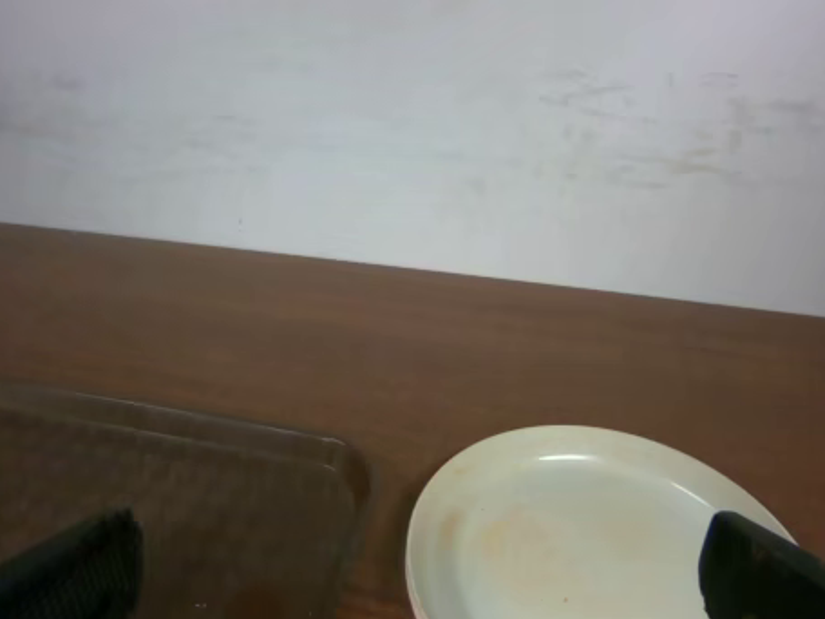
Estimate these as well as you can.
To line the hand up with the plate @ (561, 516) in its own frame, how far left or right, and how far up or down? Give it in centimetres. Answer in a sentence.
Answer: To center the plate @ (561, 516) on the tool axis, the gripper moves 7.8 centimetres to the right and 16.1 centimetres down.
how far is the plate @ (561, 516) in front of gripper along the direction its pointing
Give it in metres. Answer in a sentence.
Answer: To be level with the plate @ (561, 516), the gripper must still advance 0.180 metres.
